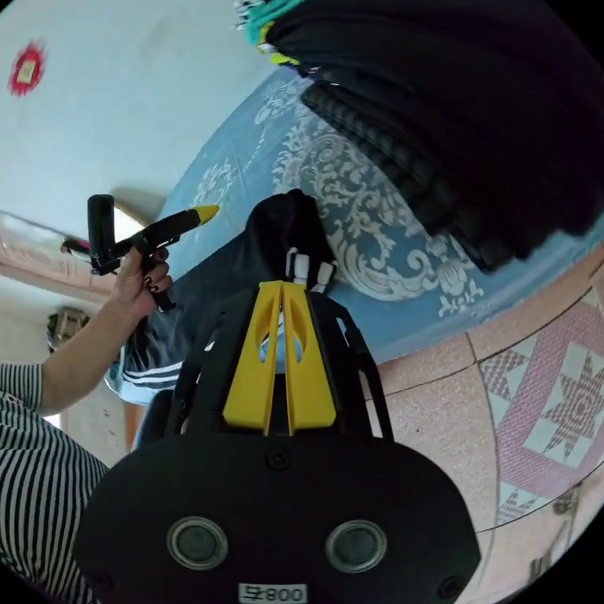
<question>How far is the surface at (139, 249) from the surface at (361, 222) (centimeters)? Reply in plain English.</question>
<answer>Just about 29 cm.</answer>
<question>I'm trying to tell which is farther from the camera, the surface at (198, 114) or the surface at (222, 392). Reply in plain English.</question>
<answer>The farther one is the surface at (198, 114).</answer>
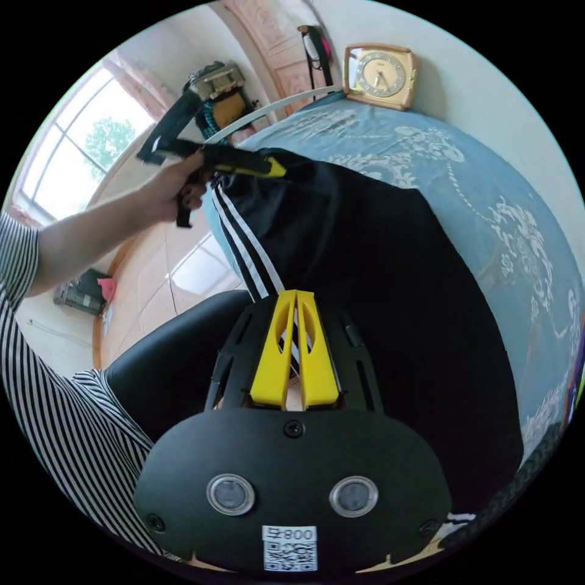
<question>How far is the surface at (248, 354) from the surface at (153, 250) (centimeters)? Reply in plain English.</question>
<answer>Just about 241 cm.</answer>
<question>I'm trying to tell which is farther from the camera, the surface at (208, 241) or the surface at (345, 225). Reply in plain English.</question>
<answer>The farther one is the surface at (208, 241).</answer>
